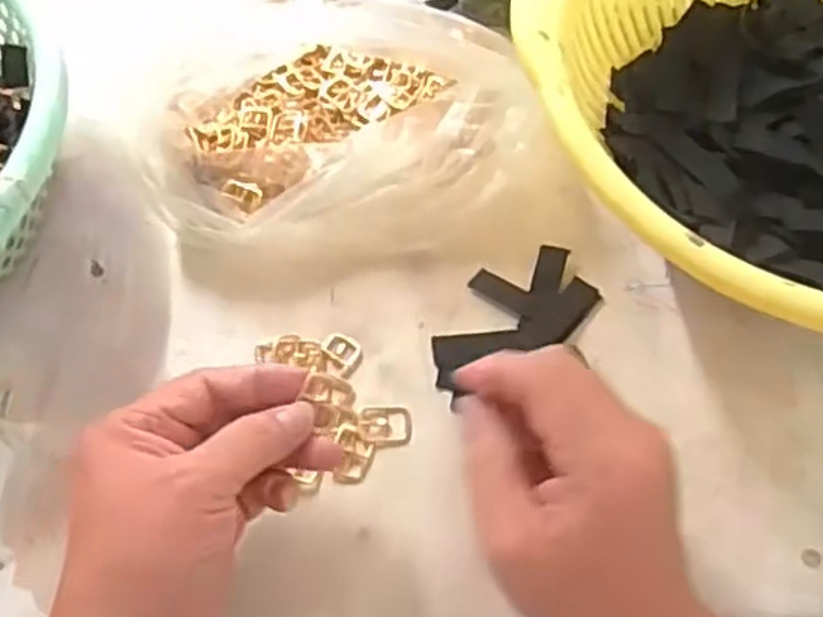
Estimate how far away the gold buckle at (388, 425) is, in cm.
39.4
